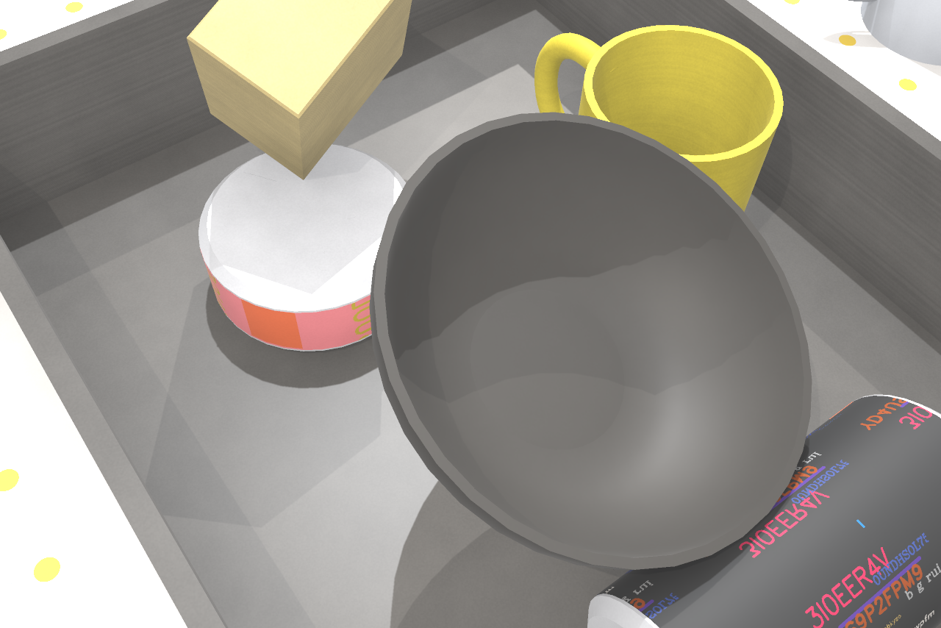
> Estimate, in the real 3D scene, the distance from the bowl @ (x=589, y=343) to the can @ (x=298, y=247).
0.117 m
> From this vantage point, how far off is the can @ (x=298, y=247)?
0.361 m
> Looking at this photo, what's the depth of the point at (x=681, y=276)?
0.327 m
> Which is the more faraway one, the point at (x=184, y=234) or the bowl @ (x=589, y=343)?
the point at (x=184, y=234)
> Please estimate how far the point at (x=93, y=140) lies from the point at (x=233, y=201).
0.083 m
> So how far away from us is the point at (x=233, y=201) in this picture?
0.373 m
